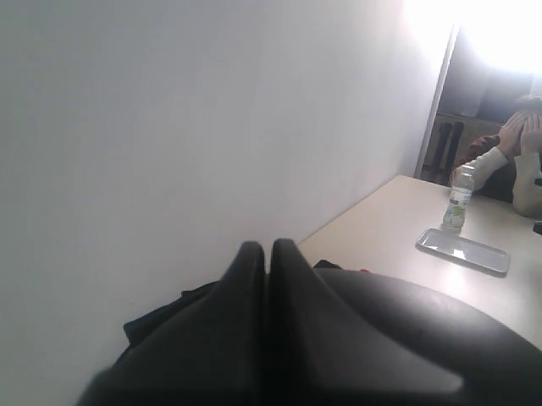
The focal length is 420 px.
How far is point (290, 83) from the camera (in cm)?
59.0
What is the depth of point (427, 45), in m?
1.07
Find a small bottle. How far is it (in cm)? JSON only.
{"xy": [463, 182], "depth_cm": 92.6}
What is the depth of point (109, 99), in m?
0.36
